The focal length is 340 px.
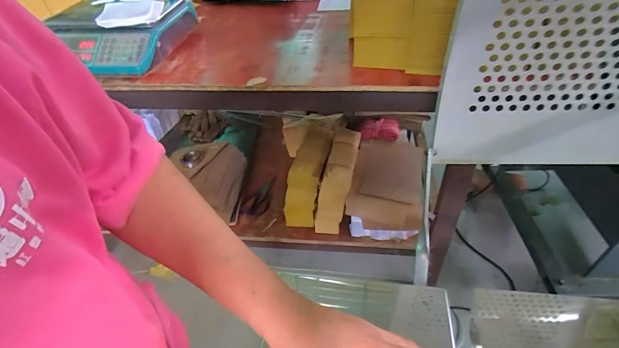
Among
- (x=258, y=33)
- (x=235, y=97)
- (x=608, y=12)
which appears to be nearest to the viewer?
(x=608, y=12)

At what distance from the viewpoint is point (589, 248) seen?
1.291 meters

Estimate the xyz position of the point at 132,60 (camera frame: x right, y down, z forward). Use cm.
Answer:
(-39.0, -25.0, 75.8)

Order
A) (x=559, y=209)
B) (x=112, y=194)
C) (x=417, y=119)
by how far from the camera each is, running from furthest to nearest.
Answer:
(x=559, y=209) > (x=417, y=119) > (x=112, y=194)

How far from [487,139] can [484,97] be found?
74mm

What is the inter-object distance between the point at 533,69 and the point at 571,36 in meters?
0.057

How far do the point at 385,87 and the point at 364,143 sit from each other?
0.398 meters

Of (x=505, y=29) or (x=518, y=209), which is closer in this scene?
(x=505, y=29)

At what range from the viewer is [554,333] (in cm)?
86.3

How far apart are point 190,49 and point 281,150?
0.542 meters

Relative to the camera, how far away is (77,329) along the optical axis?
18.3cm

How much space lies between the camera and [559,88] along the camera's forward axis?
51.6 centimetres

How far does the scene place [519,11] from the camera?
0.444 metres

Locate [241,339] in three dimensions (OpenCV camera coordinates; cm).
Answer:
(-23.9, 58.0, 120.6)

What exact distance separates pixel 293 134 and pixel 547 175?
1.248 meters

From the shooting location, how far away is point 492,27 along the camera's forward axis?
0.462 meters

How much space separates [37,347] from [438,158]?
22.00 inches

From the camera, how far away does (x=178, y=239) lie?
303 millimetres

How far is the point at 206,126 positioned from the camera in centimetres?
146.0

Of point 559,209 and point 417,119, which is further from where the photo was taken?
point 559,209

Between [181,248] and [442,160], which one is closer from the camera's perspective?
[181,248]

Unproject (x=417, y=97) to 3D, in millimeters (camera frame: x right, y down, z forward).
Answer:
(223, -157, 710)

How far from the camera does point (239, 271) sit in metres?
0.276
